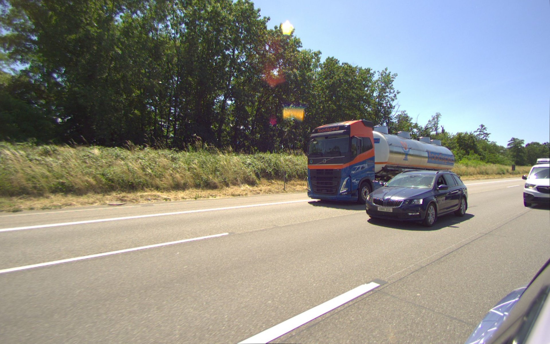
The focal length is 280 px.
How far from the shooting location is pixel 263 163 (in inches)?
800

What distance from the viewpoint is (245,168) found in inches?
718

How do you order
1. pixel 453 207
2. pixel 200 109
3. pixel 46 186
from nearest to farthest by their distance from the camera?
pixel 453 207 → pixel 46 186 → pixel 200 109

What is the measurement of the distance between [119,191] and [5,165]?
424 cm

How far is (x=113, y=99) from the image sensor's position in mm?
20211

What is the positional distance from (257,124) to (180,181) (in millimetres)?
25273

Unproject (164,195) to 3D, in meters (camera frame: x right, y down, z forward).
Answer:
(-5.09, 1.21, 13.51)

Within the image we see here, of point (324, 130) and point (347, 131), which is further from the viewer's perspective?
point (324, 130)

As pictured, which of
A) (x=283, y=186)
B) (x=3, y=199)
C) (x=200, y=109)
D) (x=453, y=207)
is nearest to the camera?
(x=453, y=207)

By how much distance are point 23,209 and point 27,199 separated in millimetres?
1122

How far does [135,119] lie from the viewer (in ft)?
86.4

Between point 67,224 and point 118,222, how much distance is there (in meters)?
1.30

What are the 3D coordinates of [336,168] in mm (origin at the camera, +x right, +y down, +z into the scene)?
(2856, 13, 12528)

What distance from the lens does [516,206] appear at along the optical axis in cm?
1140

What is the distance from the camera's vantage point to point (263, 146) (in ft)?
128

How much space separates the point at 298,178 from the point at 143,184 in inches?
444

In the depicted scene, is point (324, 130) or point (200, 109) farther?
point (200, 109)

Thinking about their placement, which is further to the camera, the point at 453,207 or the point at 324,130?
the point at 324,130

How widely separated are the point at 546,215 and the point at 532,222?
173 centimetres

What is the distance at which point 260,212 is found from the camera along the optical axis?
379 inches

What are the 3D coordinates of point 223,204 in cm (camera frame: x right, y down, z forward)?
(-203, 145, 1192)

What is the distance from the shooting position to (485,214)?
366 inches

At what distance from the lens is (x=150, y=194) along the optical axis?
13253 millimetres
